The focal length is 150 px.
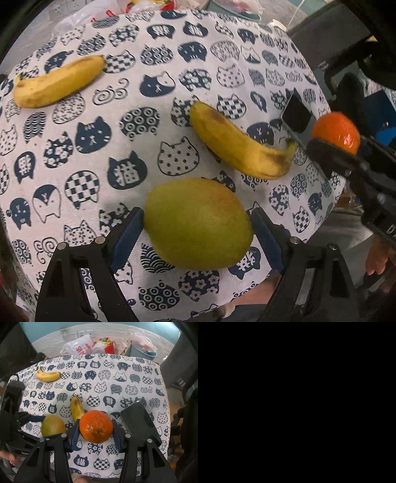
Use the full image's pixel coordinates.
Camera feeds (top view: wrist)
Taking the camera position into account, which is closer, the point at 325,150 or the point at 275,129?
the point at 325,150

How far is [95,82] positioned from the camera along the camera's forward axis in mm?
123

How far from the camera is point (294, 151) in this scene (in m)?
0.179

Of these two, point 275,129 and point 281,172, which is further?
point 275,129

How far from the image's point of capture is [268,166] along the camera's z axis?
14.3cm

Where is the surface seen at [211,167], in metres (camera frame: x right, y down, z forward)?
(0.015, 0.000, 0.158)

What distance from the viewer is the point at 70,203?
4.17 inches

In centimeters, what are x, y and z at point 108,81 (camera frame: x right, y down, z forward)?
(-9.9, -9.5, 12.9)

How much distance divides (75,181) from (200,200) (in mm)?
120

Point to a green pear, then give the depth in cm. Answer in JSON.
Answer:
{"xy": [198, 224], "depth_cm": 8.6}

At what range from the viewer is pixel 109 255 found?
0.198 feet

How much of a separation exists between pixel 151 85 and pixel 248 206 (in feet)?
0.557

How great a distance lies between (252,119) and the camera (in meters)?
0.180

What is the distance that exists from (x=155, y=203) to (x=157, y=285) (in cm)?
9.3

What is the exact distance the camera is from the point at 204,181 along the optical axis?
0.363 ft

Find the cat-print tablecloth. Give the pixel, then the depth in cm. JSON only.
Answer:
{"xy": [99, 154], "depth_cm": 12.3}

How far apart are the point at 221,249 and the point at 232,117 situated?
14.6 centimetres

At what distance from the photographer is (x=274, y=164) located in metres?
0.145

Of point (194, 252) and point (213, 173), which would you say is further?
point (213, 173)
